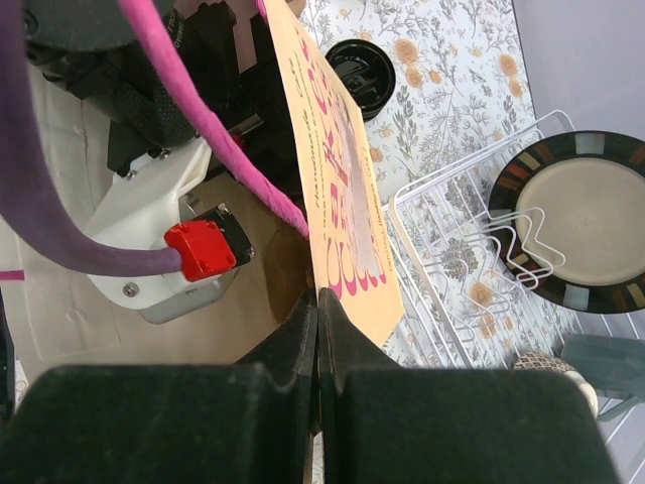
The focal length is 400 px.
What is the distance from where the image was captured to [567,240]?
1.591ft

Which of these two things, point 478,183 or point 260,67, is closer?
point 260,67

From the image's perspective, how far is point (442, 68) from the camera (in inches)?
22.95

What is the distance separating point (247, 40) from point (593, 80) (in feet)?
1.978

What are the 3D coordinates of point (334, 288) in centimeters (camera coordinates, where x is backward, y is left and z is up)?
(-15.1, -0.4, -1.6)

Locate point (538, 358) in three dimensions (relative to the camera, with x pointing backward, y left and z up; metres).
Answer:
(-0.509, -0.280, -0.145)

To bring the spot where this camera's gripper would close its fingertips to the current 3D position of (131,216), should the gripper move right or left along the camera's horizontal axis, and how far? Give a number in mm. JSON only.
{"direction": "left", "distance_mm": 68}

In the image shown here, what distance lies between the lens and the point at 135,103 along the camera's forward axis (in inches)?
6.40

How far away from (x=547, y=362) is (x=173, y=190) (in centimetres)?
52.0

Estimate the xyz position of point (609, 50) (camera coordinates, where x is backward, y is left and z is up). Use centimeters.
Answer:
(-56.5, -41.3, 28.2)

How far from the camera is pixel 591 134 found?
0.414 m

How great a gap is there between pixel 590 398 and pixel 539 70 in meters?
0.514

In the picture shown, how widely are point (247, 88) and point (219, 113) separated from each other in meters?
0.029

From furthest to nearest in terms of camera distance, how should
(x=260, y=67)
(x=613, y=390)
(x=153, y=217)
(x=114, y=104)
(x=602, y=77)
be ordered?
(x=602, y=77) > (x=613, y=390) > (x=260, y=67) > (x=114, y=104) > (x=153, y=217)

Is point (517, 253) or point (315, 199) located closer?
point (315, 199)

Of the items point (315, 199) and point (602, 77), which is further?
point (602, 77)

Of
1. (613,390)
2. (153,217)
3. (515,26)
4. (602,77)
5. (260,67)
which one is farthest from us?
(515,26)

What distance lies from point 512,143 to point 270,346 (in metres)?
0.632

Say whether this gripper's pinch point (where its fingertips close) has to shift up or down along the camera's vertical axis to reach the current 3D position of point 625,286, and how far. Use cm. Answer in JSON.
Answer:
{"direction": "down", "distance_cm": 2.7}

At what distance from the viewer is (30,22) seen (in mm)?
82

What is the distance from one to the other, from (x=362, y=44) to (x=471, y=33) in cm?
26.4

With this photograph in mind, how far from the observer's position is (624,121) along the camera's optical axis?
55.3 cm

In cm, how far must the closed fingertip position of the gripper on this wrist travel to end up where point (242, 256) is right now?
3.3

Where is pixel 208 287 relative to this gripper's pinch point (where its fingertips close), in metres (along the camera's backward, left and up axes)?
(-0.005, 0.043, 0.003)

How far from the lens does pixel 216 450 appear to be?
0.030m

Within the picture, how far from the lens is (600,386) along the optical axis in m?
0.510

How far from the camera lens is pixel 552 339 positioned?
0.575 m
